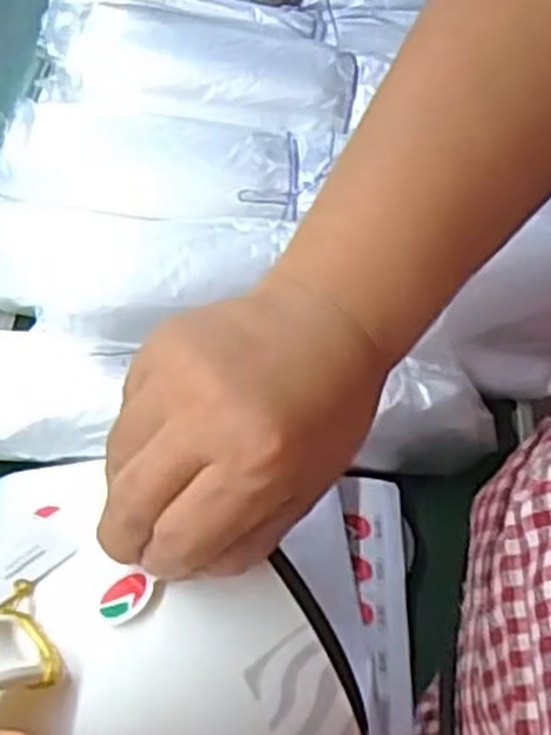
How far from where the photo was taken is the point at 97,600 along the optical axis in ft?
1.013

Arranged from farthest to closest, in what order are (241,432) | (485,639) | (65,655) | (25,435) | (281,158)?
(281,158), (25,435), (485,639), (65,655), (241,432)

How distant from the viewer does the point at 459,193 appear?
0.994 ft

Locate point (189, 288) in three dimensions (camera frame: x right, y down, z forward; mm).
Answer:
(-48, -44, 468)

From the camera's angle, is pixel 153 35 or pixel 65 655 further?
pixel 153 35

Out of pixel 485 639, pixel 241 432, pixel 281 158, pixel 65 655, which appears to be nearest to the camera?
pixel 241 432

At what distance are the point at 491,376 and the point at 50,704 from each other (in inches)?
14.26

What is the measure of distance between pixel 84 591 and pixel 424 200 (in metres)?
0.184

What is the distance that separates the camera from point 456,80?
296 mm

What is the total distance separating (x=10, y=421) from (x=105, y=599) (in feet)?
0.597

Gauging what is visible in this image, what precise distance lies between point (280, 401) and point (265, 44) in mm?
375

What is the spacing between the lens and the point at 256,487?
0.864ft

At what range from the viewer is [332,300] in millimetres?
298

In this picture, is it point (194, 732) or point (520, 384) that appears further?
point (520, 384)

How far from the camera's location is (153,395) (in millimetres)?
279

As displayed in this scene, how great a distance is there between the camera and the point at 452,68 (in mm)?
298

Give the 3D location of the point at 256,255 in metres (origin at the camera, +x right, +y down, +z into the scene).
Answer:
(-0.011, -0.064, 0.481)

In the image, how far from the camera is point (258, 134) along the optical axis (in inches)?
20.85

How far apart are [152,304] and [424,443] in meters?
0.171

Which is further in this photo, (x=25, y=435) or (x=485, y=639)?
(x=25, y=435)

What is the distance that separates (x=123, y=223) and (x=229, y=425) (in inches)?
11.81

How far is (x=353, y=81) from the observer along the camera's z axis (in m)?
0.566

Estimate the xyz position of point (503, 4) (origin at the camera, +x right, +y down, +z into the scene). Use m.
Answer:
(0.080, -0.129, 0.300)
